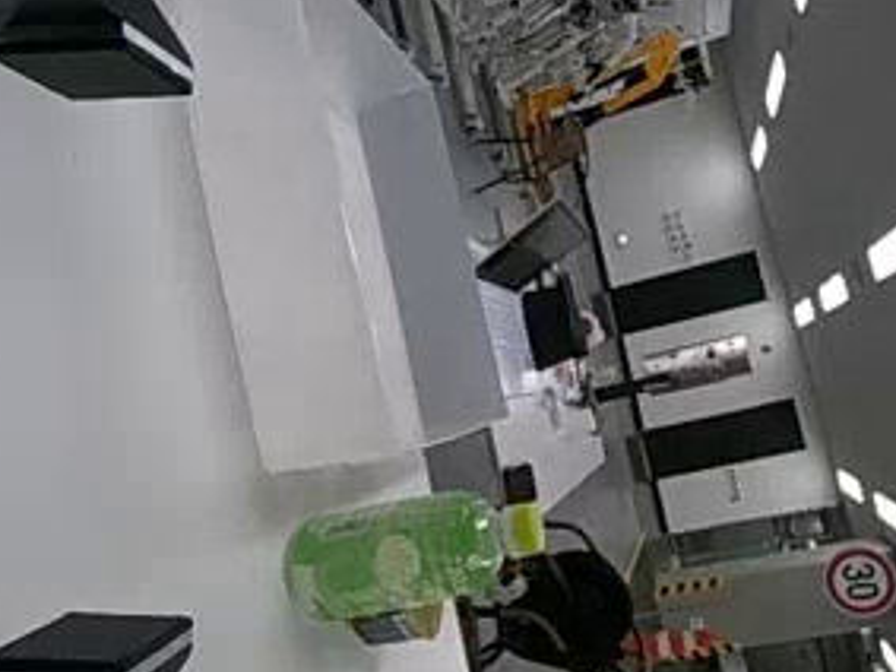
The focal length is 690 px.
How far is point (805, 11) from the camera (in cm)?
577.6
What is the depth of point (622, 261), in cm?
841.5
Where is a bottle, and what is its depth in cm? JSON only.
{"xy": [410, 553], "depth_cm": 40.0}
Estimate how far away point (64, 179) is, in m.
0.32
